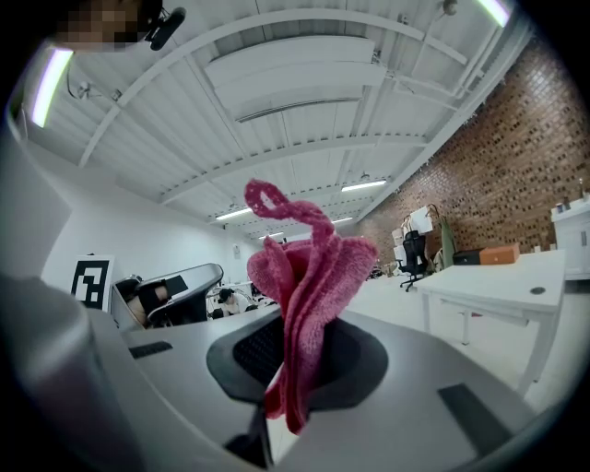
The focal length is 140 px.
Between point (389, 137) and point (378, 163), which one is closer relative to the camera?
point (389, 137)

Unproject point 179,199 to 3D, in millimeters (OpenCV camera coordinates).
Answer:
(-2782, -853, 2600)

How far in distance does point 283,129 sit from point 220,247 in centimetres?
407.7

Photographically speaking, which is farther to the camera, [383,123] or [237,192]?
[237,192]

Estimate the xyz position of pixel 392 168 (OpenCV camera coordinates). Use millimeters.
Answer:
(2528, -1837, 3119)

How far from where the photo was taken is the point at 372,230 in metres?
5.56

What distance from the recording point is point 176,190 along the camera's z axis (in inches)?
88.16

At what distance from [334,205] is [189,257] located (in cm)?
498.9

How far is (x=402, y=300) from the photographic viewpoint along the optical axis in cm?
197.6

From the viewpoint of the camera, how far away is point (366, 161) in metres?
2.81

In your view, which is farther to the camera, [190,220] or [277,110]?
[190,220]

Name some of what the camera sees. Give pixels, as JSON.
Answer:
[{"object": "cloth", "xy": [309, 296]}]

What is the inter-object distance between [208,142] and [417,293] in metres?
4.30

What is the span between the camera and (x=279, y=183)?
320.7 cm

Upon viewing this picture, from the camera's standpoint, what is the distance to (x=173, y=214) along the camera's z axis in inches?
104.57

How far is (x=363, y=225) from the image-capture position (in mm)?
6417

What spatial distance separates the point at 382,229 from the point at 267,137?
15.775ft

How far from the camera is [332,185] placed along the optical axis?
3.77 m
